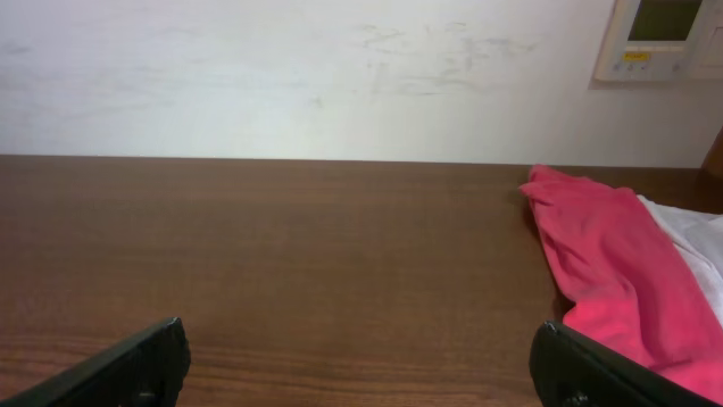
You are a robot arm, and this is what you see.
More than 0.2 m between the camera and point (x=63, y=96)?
yes
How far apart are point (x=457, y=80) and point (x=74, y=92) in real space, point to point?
0.610 m
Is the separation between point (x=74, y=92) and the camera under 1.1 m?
yes
